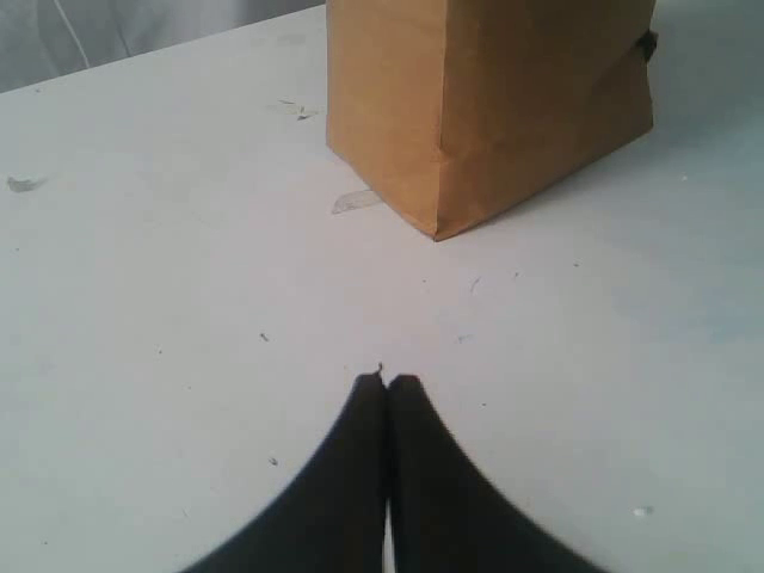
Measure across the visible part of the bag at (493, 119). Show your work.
True span ≈ 24.0 cm
Endpoints: (328, 119), (652, 119)
Span in pixels = 652 - 328 = 324 px
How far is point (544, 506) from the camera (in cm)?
23.9
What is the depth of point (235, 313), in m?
0.34
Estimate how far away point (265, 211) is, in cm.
42.0
